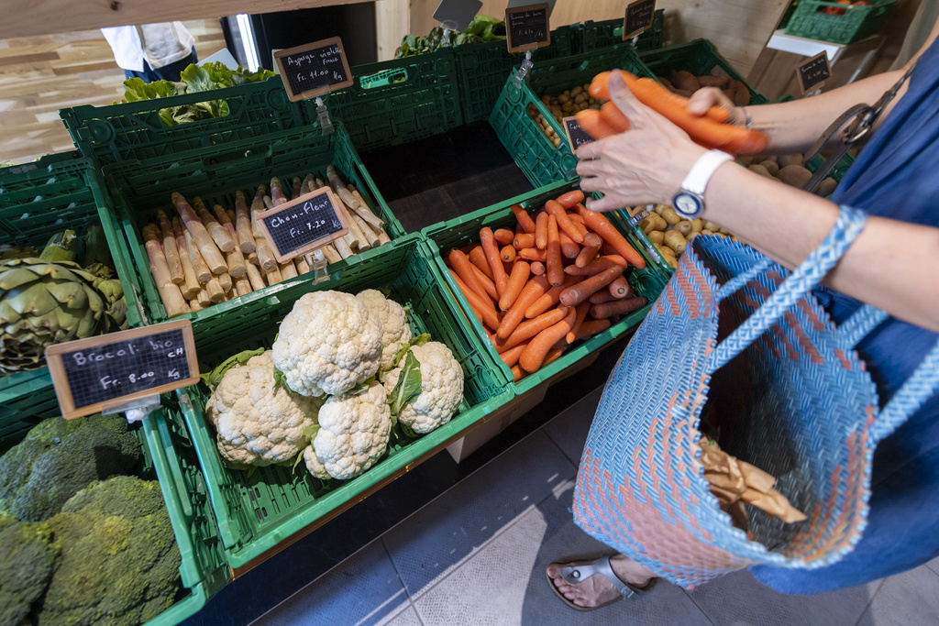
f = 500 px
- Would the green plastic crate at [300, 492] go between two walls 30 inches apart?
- yep
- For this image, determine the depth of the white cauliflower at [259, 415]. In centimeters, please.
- 74.1 centimeters
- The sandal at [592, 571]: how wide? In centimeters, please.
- 10.8 centimeters
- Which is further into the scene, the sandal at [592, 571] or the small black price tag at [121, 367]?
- the sandal
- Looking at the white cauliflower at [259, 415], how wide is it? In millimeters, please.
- 164 millimeters
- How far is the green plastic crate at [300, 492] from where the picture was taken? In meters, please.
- 0.824 meters
